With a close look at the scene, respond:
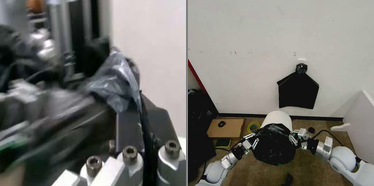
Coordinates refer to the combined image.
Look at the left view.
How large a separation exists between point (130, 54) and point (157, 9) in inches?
7.49

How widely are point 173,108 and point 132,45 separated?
0.25 metres

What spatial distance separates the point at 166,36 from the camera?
1.706 ft

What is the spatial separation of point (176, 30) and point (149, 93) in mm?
206

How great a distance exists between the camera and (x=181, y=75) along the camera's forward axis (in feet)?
1.61

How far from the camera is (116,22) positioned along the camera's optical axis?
75.8 cm

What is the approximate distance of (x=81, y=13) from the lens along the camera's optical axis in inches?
49.23

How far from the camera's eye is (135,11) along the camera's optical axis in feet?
2.07

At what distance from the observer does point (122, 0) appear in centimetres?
69.2

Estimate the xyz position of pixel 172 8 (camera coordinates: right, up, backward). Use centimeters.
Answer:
(22.6, 18.1, -48.3)

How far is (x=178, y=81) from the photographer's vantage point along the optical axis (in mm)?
504

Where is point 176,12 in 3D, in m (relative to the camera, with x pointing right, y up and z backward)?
(0.233, 0.169, -0.473)

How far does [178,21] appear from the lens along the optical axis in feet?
1.54

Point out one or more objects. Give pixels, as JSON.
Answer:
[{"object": "garbage bag", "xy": [118, 84]}]

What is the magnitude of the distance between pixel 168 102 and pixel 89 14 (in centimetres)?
87.6
